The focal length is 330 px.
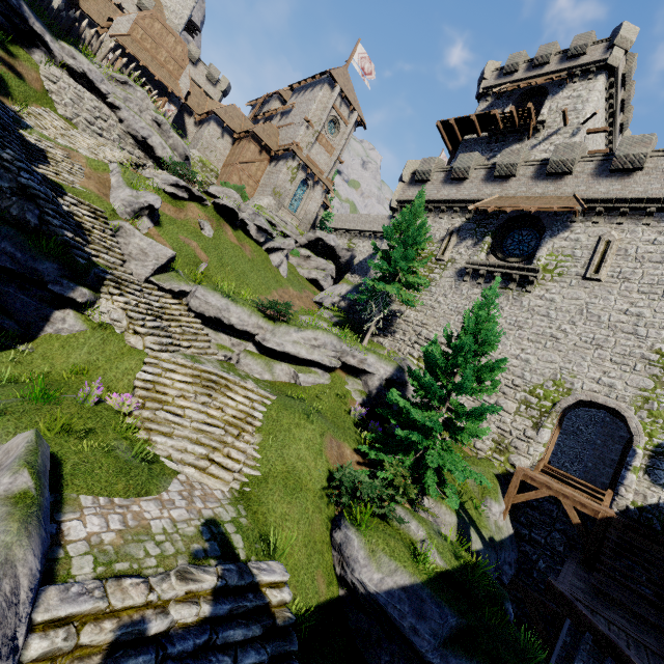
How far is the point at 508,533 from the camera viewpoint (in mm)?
13484

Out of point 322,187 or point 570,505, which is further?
point 322,187

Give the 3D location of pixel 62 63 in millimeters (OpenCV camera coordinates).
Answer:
(-15623, -15563, 19266)

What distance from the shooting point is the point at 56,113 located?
1898 cm

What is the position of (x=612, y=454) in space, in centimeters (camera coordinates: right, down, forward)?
(1680, 736, 1988)

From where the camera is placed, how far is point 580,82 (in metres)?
26.5

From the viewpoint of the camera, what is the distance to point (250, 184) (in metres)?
34.4

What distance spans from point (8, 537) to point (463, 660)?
7.96 meters

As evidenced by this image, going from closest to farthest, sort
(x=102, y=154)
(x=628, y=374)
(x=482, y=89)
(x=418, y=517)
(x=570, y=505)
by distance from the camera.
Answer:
(x=418, y=517) < (x=570, y=505) < (x=628, y=374) < (x=102, y=154) < (x=482, y=89)

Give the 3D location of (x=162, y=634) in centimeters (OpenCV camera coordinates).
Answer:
(-239, 427, 468)

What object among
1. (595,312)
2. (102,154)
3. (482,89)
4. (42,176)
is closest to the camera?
(42,176)

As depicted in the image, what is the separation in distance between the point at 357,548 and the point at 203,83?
56.0 meters

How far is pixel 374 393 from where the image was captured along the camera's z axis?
15453 mm

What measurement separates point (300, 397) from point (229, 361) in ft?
12.7

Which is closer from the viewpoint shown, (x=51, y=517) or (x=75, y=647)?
(x=75, y=647)

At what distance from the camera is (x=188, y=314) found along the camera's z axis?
14219mm

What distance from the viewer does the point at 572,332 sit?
16531mm

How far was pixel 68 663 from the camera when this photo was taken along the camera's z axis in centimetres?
381

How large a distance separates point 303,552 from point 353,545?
1210 millimetres

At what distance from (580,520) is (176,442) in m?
15.6

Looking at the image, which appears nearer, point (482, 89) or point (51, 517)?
point (51, 517)

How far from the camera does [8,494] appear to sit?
4.35 metres

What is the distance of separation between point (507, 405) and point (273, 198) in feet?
91.6
